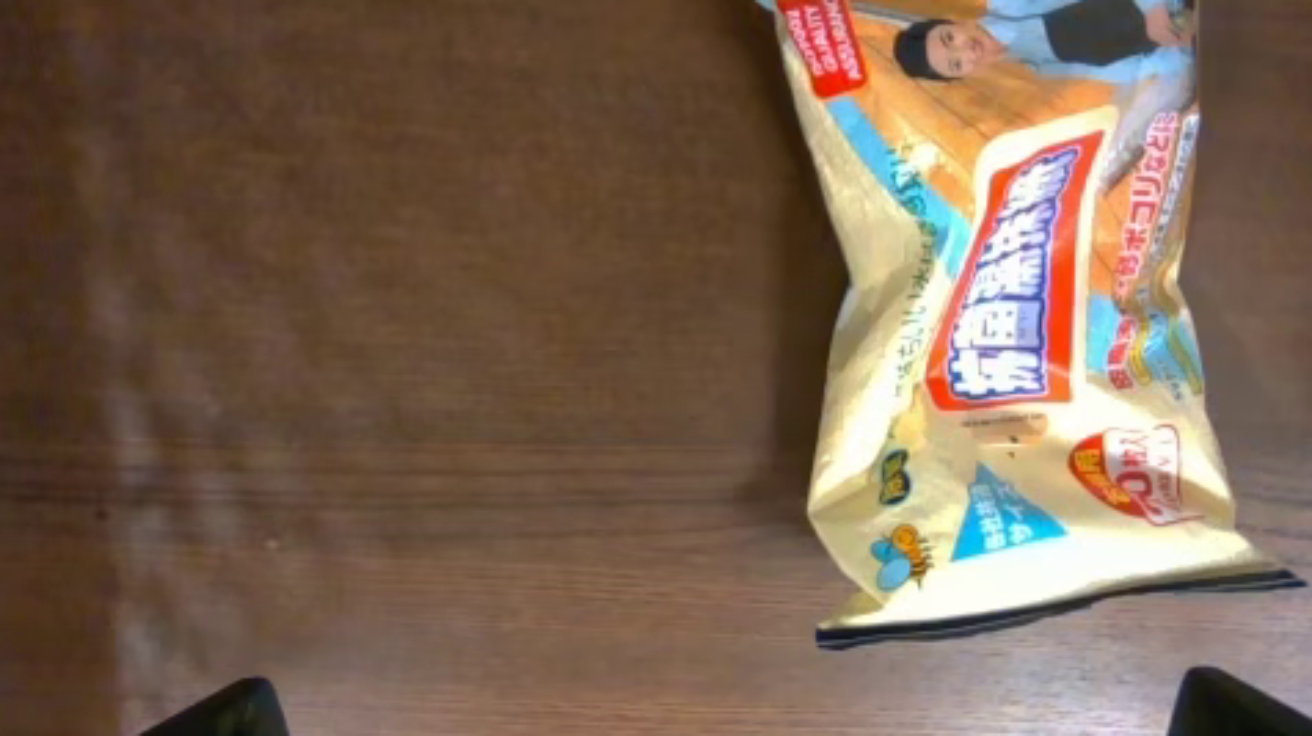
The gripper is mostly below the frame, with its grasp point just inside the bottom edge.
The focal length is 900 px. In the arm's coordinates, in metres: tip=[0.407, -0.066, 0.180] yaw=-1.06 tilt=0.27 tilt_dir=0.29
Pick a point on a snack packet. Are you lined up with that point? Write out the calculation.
Snack packet: at (988, 31)
Where the gripper would land: (697, 398)
Offset right in the picture ≈ 0.072 m
Offset up in the picture ≈ 0.102 m
Picture right, in the arm's axes = (cos(yaw), sin(yaw)) = (cos(-1.06), sin(-1.06)) = (0.489, -0.872)
Picture up, in the arm's axes = (-sin(yaw), cos(yaw)) = (0.872, 0.489)
Move = offset right × picture right + offset up × picture up = 0.072 × (0.489, -0.872) + 0.102 × (0.872, 0.489) = (0.124, -0.013) m
Target = tip + move = (0.407, -0.066) + (0.124, -0.013) = (0.531, -0.079) m
Distance to move = √(0.124² + (-0.013)²) = 0.125 m
Lined up (within 0.02 m)? 0.125 ≥ 0.02, so no
